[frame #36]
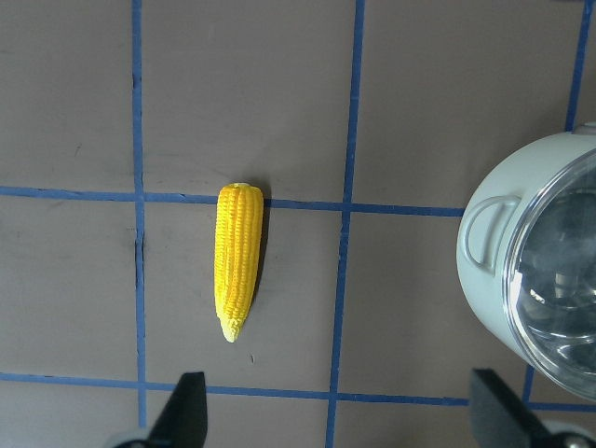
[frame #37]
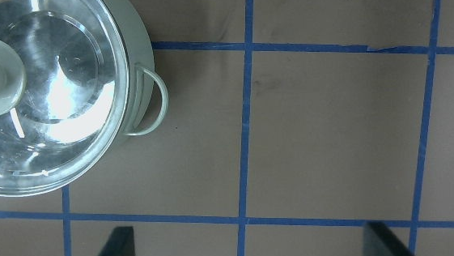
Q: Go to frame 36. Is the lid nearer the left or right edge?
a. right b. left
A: a
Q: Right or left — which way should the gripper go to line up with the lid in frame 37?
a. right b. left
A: b
